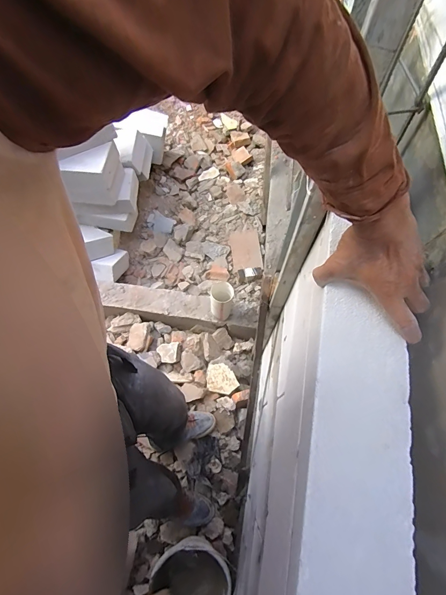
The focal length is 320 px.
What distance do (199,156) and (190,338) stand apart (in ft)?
4.22

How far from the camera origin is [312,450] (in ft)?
1.04

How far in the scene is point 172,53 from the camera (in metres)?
0.15

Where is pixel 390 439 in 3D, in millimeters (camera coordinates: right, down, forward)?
(170, 144, 326)

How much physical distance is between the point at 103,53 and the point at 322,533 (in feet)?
1.24

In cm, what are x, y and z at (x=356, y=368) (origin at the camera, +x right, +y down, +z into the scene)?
(14.9, 7.9, 35.9)

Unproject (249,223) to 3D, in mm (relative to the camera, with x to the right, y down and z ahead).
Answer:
(163, -450, 1962)

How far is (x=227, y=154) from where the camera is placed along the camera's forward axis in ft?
7.22

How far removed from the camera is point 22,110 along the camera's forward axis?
136 millimetres

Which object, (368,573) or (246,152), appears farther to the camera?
(246,152)

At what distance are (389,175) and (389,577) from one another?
0.35m

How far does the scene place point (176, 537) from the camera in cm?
122.3

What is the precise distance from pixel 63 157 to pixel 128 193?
0.31 meters

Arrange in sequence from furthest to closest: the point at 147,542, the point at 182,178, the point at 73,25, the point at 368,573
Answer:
the point at 182,178 → the point at 147,542 → the point at 368,573 → the point at 73,25

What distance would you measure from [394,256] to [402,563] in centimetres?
28.2

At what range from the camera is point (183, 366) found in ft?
4.92

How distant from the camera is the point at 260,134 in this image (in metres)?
2.25

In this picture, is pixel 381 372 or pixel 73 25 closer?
pixel 73 25

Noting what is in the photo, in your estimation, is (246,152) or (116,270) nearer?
(116,270)

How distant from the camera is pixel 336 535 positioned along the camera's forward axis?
0.29 meters

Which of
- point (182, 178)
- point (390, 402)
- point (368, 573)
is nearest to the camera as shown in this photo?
point (368, 573)

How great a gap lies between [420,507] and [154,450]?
1.15m

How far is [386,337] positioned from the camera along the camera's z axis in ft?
1.22
